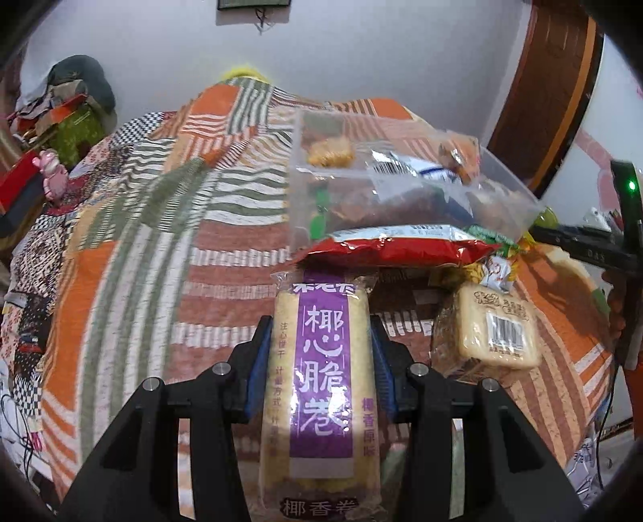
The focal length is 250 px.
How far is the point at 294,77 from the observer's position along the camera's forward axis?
1203 millimetres

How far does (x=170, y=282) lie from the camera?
0.559 feet

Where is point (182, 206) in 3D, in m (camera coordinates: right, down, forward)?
(-0.143, -0.054, 0.221)

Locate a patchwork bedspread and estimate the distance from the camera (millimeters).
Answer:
[161,249], 188 millimeters

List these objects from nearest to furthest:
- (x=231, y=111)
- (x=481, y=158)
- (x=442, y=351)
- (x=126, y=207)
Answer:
(x=442, y=351)
(x=126, y=207)
(x=481, y=158)
(x=231, y=111)

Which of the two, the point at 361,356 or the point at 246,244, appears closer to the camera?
the point at 361,356

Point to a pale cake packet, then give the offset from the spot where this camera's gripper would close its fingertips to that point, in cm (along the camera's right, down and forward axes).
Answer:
(496, 329), offset (10.6, 0.8, -1.2)

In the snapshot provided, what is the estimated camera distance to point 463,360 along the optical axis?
0.362 ft

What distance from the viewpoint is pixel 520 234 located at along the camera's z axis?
20.2cm

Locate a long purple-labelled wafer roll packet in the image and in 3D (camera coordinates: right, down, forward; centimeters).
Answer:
[322,386], at (0.0, 4.7, 8.3)

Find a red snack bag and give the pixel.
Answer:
(402, 245)

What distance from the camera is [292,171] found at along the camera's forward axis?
14.3cm

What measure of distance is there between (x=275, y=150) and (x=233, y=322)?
336 millimetres

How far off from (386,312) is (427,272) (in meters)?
0.049

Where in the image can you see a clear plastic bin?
(398,189)

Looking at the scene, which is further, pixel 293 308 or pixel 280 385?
pixel 293 308

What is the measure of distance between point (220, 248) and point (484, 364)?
0.212 m

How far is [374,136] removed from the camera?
27.0cm

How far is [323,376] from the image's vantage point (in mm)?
85

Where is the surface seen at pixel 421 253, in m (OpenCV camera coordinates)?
(0.062, -0.004, 0.145)

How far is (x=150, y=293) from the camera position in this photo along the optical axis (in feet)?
0.529

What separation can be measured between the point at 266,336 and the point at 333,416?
44mm
